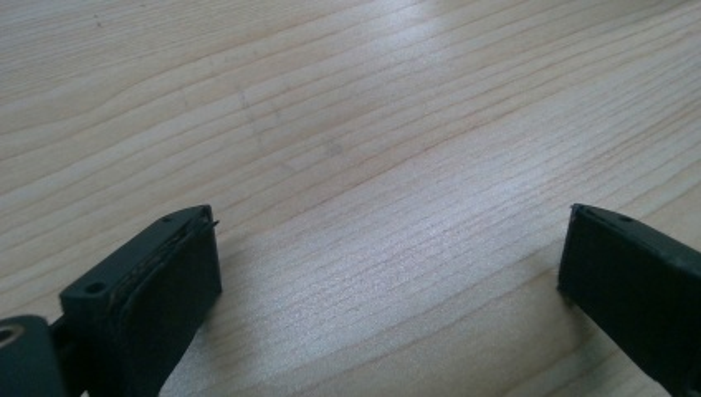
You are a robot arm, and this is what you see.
From the camera's viewpoint, is the spot at pixel [133, 250] closer in than the spot at pixel [7, 196]?
A) No
B) Yes
B
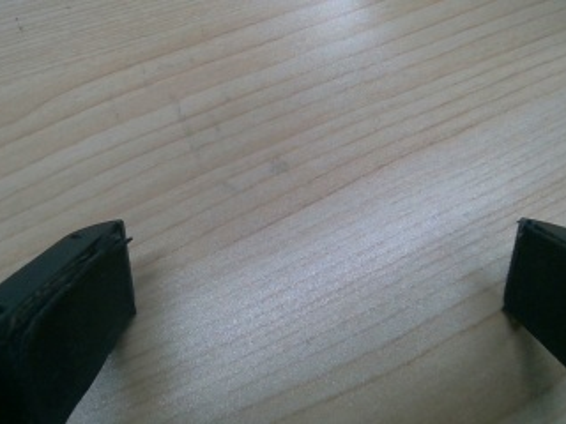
From the camera's viewpoint, is the spot at pixel [368, 191] closer in than the spot at pixel [328, 394]?
A) No
B) Yes
A
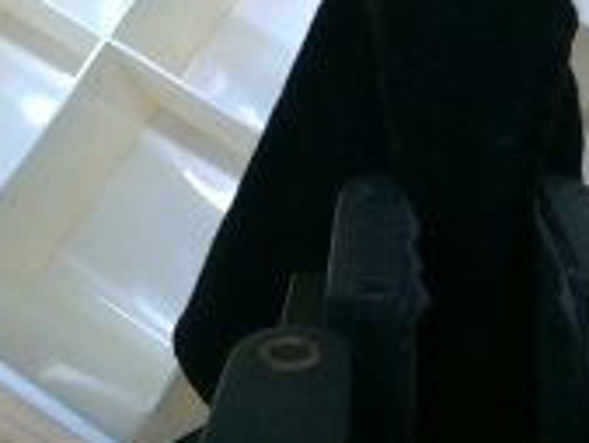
From the camera's viewpoint, is the spot at pixel [447, 183] closer in than the spot at pixel [43, 441]?
A) Yes
B) No
A
